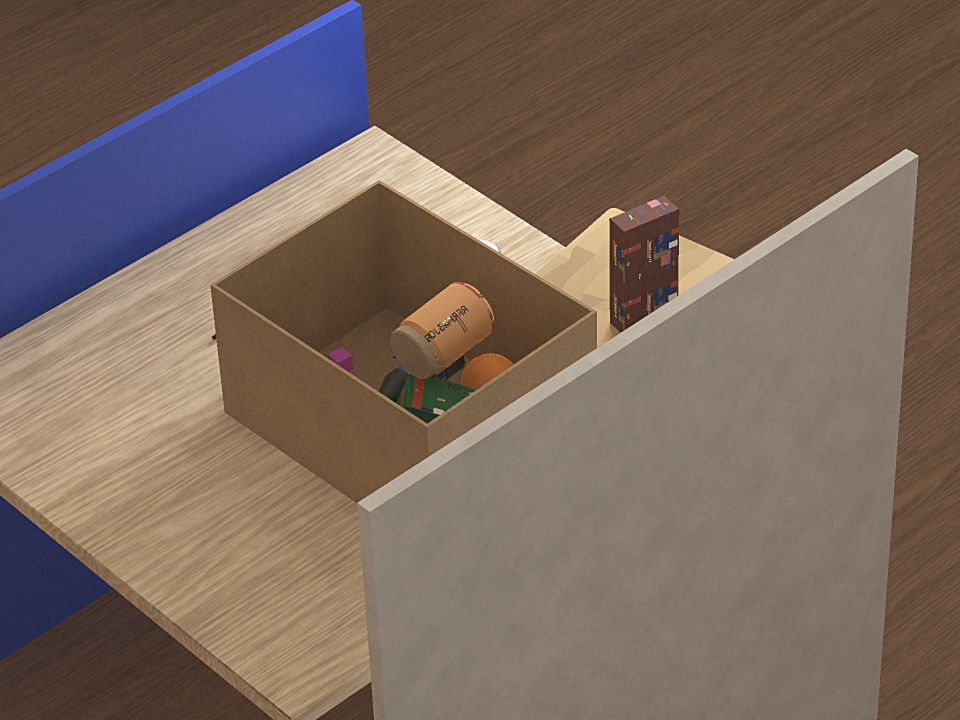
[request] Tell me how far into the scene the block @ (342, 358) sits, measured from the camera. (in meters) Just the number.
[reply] 4.29
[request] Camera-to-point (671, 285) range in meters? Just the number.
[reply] 4.34
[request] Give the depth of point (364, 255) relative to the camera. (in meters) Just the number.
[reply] 4.31
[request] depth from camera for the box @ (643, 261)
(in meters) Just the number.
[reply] 4.28
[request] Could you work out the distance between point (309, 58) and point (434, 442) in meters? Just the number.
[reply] 0.88
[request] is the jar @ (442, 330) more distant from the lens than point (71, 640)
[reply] No.
